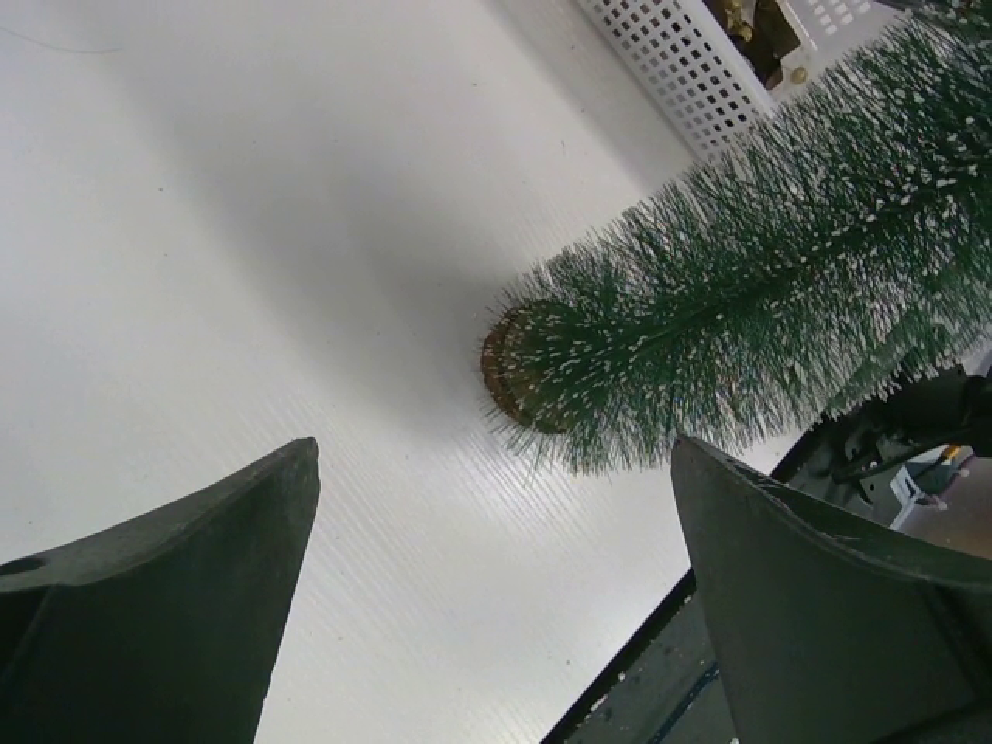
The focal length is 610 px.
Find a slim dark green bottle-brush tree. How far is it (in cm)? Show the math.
Pixel: (763, 295)
Opposite edges: (714, 162), (861, 399)
Apparent span = √((861 - 714)² + (399 - 162)²) = 279 px
Physical span ≈ 10.1 cm
Distance from the camera = focal length × physical span / apparent span = 610 × 10.1 / 279 = 22.1 cm
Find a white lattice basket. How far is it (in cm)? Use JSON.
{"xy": [673, 42], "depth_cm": 39.5}
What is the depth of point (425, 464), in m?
0.375
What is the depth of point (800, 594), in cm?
8.6
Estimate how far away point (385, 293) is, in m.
0.369
